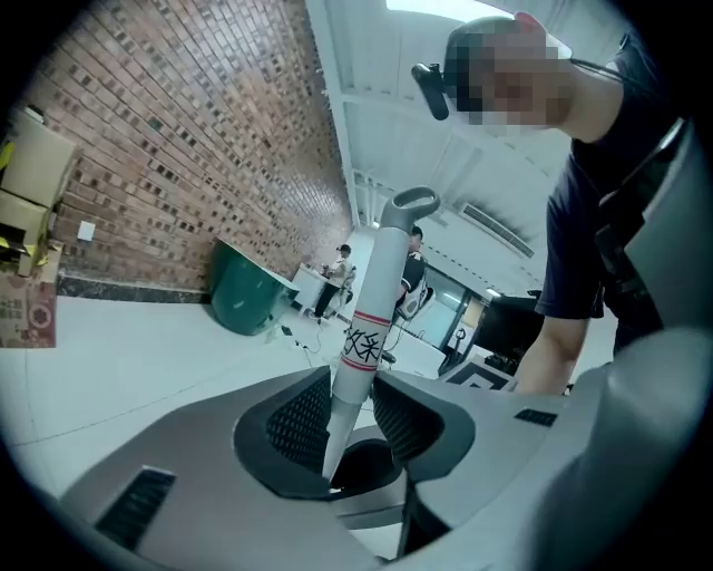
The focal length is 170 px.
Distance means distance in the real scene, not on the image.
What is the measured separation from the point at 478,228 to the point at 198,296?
165.22 inches

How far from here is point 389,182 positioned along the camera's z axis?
2895 mm

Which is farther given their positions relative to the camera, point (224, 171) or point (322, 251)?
point (322, 251)

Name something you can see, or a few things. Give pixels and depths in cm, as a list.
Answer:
- green bin (246, 293): 116.1 cm

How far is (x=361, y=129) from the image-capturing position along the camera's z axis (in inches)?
78.07

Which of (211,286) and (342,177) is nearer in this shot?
(211,286)

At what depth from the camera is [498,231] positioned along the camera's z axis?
239.1cm

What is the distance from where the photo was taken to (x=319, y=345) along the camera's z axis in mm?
2037

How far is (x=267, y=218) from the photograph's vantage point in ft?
5.498

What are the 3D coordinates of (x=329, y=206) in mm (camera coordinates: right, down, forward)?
(-384, -1366, 2851)

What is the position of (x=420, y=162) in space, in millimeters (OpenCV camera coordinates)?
(1070, -1849, 2140)

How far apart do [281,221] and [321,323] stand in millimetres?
1943

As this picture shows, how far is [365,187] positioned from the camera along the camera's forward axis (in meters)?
3.215

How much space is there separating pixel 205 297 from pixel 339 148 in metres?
2.566

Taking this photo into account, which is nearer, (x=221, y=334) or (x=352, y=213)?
(x=221, y=334)

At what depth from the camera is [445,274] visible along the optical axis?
16.162 feet

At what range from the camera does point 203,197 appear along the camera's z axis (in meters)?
0.916

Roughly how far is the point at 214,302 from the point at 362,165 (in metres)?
3.142
